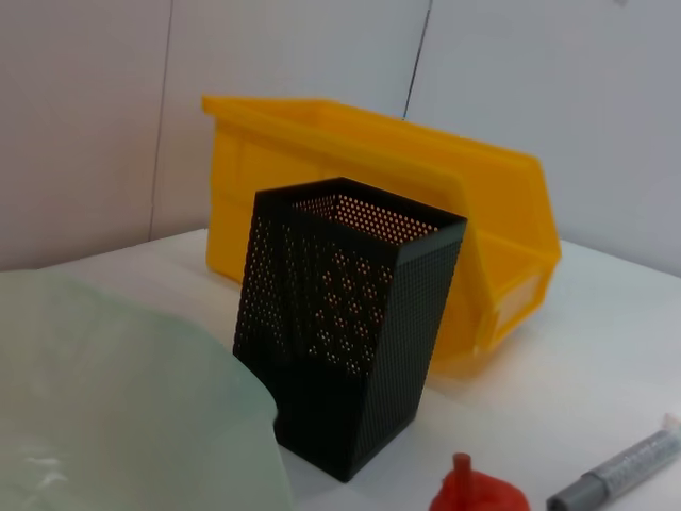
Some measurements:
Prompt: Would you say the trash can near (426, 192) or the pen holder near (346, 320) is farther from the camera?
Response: the trash can

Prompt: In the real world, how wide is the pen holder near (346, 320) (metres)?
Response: 0.095 metres

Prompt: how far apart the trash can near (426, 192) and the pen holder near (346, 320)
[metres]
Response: 0.111 metres

